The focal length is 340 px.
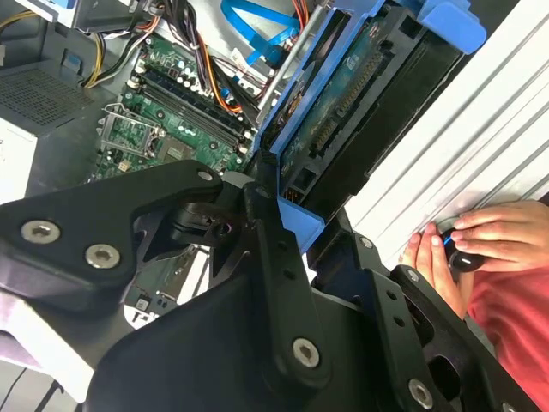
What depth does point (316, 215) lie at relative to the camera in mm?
126

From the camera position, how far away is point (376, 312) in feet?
0.273

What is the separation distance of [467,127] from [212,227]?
42.0cm

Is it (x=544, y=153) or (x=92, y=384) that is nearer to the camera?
(x=92, y=384)

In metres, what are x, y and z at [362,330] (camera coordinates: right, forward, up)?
(0.022, 0.084, -0.031)

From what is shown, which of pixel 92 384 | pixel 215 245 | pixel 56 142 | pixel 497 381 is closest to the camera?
pixel 92 384

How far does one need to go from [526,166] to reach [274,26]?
366mm

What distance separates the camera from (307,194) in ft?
0.420

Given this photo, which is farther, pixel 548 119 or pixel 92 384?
pixel 548 119

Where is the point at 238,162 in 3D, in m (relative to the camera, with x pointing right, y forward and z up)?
(-0.046, 0.448, 0.055)

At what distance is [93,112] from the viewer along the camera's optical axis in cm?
38.8

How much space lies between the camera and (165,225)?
0.101m

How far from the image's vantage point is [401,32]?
0.097 metres

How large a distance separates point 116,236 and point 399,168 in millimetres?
439

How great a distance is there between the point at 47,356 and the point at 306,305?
1.98 inches

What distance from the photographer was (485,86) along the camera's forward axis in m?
0.394

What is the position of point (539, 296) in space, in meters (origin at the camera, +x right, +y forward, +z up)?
(0.467, 0.589, -0.162)

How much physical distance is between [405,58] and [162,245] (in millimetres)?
91

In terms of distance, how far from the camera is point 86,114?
14.64 inches

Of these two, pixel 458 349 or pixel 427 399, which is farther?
pixel 458 349

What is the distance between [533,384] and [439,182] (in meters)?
0.427

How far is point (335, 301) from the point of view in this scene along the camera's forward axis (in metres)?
0.090

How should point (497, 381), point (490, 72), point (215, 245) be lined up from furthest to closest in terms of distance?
point (490, 72) > point (215, 245) > point (497, 381)
